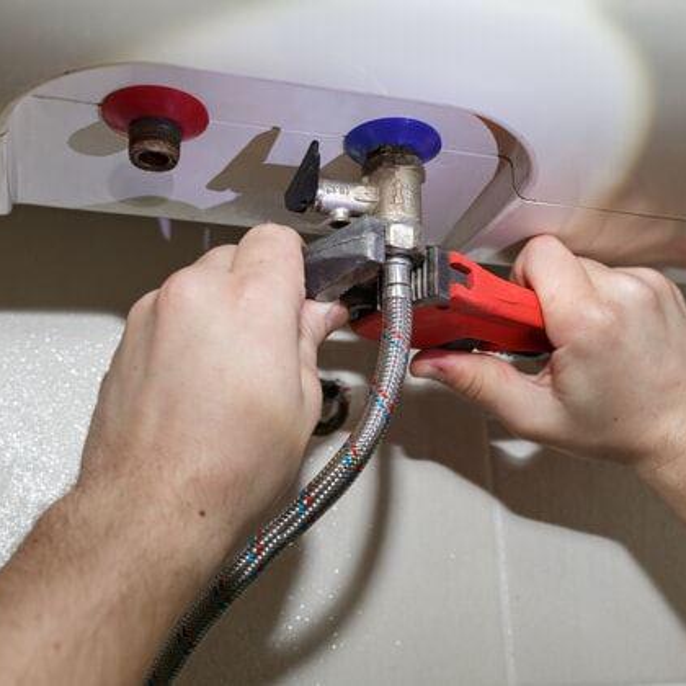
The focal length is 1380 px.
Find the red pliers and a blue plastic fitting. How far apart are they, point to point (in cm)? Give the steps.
Red pliers: at (490, 316), depth ≈ 86.9 cm
Blue plastic fitting: at (392, 136), depth ≈ 84.3 cm
Offset across the image ≈ 12.6 cm
Depth offset = 86.9 - 84.3 = 2.6 cm
Distance = √(offset across the image² + depth offset²) = √(12.6² + 2.6²) = 12.9 cm
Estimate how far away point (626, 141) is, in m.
0.847
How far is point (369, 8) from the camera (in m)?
0.748
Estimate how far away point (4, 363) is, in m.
0.952
